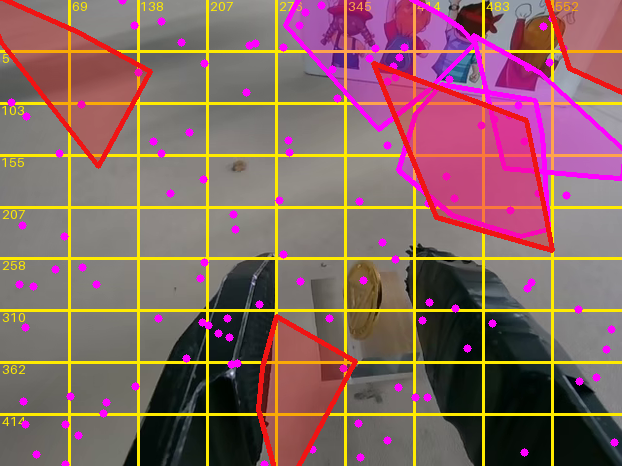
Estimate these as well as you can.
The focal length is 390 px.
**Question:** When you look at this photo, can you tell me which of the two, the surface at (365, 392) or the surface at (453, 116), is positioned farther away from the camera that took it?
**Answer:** the surface at (453, 116)

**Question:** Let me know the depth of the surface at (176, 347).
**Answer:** about 67 mm

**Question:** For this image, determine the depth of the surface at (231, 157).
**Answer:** about 225 mm

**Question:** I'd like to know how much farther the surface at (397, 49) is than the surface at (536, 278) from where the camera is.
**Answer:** about 100 mm

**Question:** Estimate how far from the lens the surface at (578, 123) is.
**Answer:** about 237 mm

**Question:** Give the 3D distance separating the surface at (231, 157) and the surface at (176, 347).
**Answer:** about 172 mm

